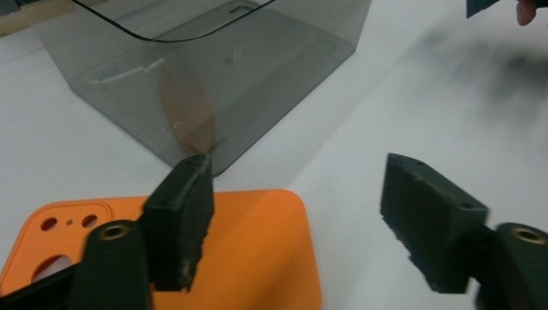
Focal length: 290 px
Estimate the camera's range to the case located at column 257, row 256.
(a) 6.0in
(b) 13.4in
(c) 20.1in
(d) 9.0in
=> a
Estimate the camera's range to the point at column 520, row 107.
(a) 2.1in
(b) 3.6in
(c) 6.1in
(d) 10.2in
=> d
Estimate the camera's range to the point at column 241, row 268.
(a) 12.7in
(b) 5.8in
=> b
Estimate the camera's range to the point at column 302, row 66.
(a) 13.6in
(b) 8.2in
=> b
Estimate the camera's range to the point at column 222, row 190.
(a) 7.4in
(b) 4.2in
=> a
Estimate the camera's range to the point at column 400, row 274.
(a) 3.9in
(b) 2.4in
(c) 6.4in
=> c
